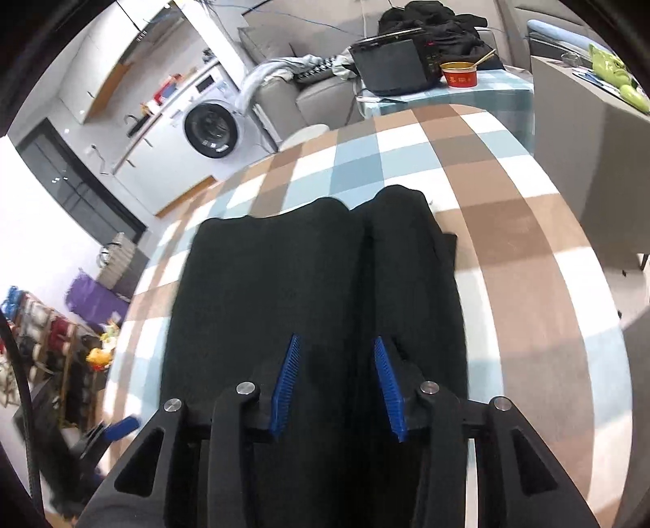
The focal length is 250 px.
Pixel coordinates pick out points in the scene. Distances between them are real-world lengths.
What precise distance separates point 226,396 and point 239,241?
0.201 meters

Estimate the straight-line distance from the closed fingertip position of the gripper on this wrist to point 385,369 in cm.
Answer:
4.4

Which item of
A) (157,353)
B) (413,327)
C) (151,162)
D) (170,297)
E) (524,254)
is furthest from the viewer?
(151,162)

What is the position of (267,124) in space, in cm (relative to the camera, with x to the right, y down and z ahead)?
(-45.2, -104.0, 139.4)

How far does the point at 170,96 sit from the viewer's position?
3.872 feet

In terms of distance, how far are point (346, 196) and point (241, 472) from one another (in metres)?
0.256

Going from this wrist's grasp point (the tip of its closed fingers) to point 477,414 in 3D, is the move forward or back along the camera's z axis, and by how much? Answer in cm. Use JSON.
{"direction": "back", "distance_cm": 6.7}

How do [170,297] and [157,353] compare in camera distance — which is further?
[170,297]

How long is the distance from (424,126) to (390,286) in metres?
0.275

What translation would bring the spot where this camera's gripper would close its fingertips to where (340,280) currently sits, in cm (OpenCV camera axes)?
(0.2, -3.6, 1.5)

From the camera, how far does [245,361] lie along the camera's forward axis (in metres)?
0.161

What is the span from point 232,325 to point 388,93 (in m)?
0.796

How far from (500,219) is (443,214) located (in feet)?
0.165

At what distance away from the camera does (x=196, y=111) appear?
125.2 centimetres

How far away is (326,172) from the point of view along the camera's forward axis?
30.2 centimetres

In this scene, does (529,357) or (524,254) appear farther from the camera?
(524,254)

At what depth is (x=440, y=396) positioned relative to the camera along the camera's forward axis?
0.068 m

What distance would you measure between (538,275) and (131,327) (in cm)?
58.4

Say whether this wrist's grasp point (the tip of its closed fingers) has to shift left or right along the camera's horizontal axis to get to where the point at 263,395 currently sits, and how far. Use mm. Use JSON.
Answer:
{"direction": "left", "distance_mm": 24}

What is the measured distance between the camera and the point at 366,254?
0.154 metres

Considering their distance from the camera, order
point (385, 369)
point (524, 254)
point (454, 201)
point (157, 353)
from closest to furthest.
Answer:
point (385, 369)
point (524, 254)
point (454, 201)
point (157, 353)

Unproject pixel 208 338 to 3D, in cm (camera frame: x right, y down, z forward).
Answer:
(-10.5, 5.0, 18.5)

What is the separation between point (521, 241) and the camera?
14.7 centimetres

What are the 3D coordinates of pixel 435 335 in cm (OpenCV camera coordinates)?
(5.1, 2.8, 11.7)

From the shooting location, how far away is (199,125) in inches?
54.82

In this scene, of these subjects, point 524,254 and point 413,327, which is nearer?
point 413,327

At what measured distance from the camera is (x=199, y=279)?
229 mm
